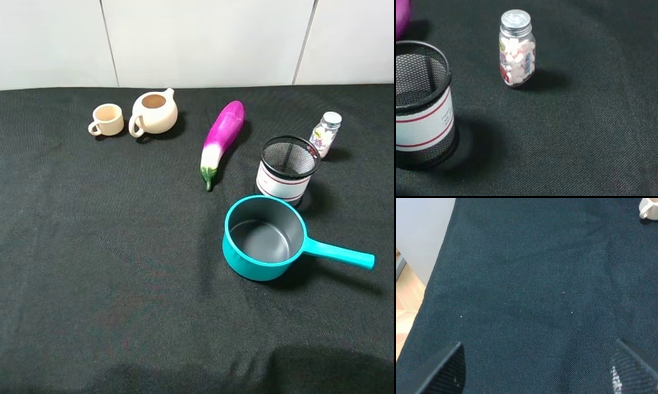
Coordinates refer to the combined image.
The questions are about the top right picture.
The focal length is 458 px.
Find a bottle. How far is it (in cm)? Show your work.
Position in the image: (517, 54)
Opposite edges: (517, 9), (517, 86)
Apparent span = 86 − 9 = 77 px
True span ≈ 8.9 cm
Distance = focal length × true span ÷ apparent span = 458 × 8.9 ÷ 77 = 52.9 cm
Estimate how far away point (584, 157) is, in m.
0.456
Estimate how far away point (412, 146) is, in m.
0.425
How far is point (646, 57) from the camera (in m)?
0.551
